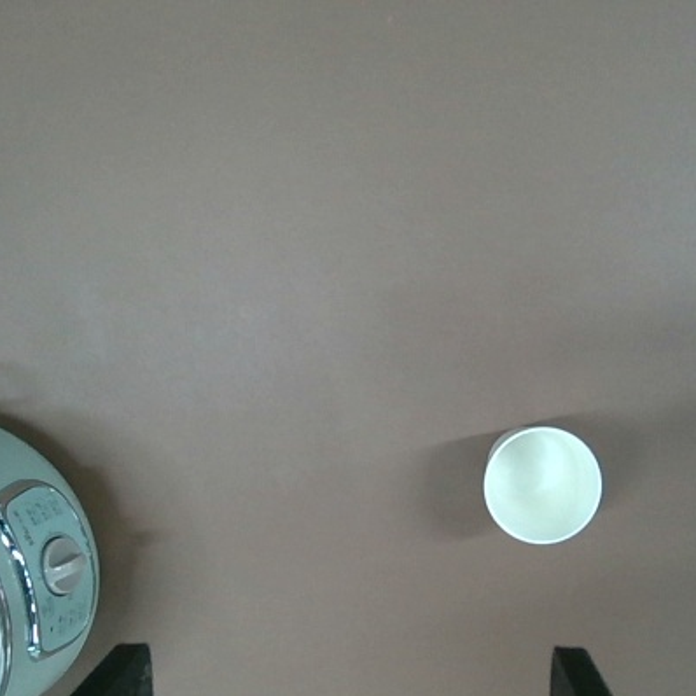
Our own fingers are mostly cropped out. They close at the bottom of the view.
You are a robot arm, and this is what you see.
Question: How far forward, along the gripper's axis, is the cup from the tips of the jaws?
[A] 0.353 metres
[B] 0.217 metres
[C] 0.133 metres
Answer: [A] 0.353 metres

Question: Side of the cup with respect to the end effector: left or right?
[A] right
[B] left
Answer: [A] right

